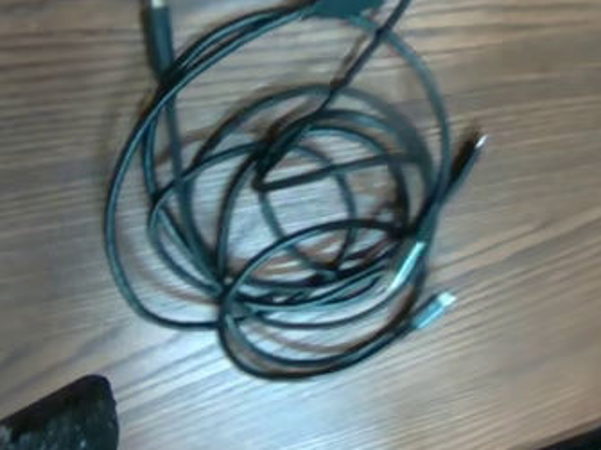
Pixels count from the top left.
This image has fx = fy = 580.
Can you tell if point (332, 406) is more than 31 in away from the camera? no
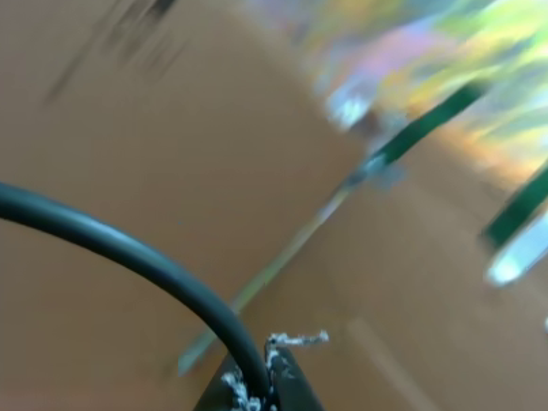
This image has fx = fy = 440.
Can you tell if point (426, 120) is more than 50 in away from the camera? no
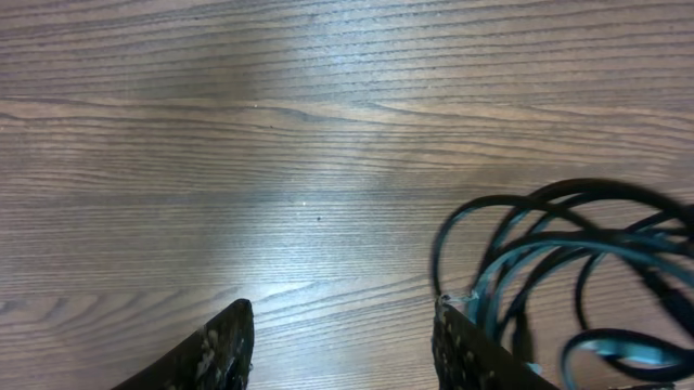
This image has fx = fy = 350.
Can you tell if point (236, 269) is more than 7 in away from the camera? yes
